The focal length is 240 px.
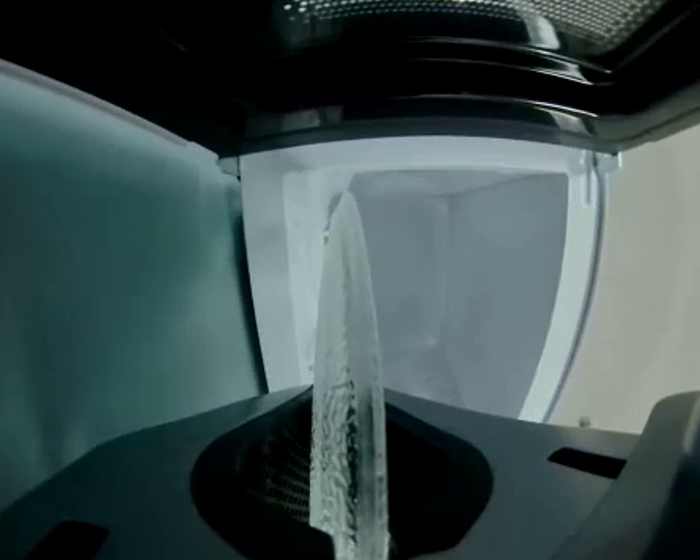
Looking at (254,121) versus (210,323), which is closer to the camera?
(254,121)

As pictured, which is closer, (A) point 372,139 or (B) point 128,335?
(B) point 128,335

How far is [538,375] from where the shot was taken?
15.8 centimetres

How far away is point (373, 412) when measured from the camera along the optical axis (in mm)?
84

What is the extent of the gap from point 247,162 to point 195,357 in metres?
0.118

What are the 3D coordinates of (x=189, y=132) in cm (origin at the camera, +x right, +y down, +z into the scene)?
(-7.4, -6.9, 8.5)

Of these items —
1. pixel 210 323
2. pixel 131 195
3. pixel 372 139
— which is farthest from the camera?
pixel 210 323

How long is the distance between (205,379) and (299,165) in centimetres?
13.9

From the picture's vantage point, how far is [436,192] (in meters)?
0.328

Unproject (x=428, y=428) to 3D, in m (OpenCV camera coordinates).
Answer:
(0.025, 0.047, 0.068)

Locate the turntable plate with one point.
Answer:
(346, 373)

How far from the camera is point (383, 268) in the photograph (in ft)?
1.258

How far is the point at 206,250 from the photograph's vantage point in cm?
12.6

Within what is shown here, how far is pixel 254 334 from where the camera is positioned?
0.176 metres

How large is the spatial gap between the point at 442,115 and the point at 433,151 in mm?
23

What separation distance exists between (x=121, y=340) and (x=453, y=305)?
1.277 ft

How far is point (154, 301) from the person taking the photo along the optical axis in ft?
0.302

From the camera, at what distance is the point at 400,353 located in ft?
1.316
